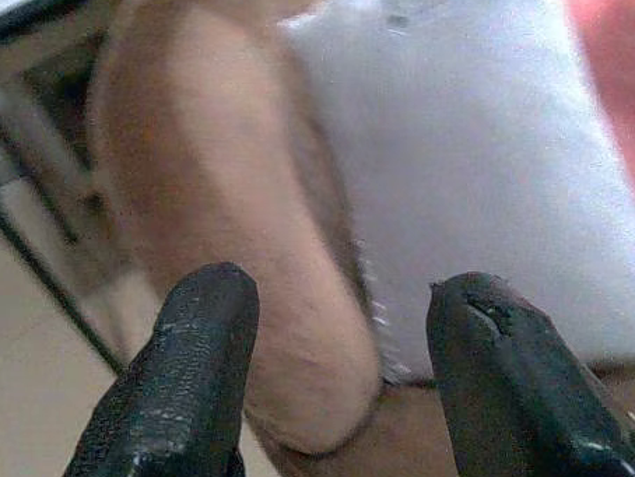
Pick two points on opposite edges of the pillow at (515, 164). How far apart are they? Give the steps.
Real size ~ 22.1 cm
Endpoints: (355, 234), (607, 124)
Apparent size = sqrt((607 - 355)**2 + (234 - 124)**2) = 275 px
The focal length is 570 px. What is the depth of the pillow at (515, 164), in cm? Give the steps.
Depth = focal length * real size / apparent size = 570 * 22.1 / 275 = 45.8 cm
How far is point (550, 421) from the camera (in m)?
0.063
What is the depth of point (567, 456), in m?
0.060
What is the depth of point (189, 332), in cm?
7.3
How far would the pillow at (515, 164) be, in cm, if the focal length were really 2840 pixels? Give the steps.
Depth = focal length * real size / apparent size = 2840 * 22.1 / 275 = 228.2 cm
